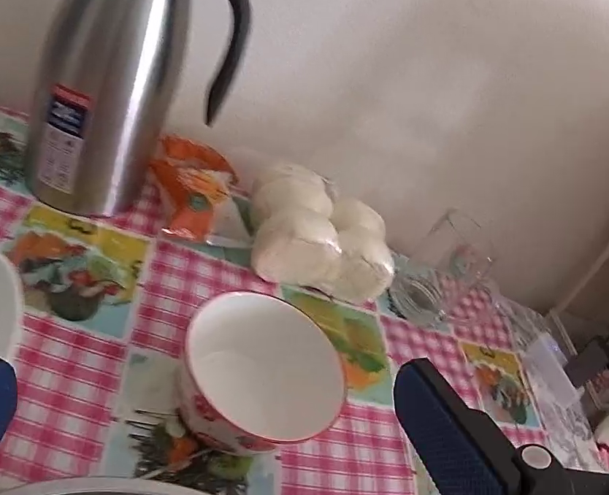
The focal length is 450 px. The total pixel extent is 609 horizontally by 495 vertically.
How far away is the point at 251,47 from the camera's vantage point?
46.5cm

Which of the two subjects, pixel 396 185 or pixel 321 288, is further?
pixel 396 185

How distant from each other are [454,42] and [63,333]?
515 millimetres

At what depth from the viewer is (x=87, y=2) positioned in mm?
275

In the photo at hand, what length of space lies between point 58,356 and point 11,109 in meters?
0.357

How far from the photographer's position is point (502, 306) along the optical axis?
647 millimetres

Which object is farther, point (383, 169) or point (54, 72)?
point (383, 169)

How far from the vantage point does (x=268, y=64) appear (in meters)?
0.480

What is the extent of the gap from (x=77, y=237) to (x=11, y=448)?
19.9cm

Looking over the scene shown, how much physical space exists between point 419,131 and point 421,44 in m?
0.113

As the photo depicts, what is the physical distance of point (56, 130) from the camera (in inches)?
12.54

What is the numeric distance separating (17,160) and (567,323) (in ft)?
2.976

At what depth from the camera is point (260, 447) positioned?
24.5cm

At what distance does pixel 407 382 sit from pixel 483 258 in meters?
0.399

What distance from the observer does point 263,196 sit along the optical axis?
1.462 feet

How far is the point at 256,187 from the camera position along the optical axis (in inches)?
18.40

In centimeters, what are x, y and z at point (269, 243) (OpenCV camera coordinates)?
(-3.1, -0.4, 40.2)

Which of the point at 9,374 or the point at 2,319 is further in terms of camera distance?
the point at 2,319

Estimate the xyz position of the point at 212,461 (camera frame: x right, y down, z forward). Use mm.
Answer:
(-55, 143, 270)

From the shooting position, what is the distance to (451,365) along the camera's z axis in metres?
0.480

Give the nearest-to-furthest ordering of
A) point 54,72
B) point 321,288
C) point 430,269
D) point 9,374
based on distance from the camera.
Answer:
point 9,374 < point 54,72 < point 321,288 < point 430,269

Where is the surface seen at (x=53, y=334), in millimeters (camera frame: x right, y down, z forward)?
(-172, 63, 274)

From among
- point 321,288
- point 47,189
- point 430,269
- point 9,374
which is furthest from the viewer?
point 430,269
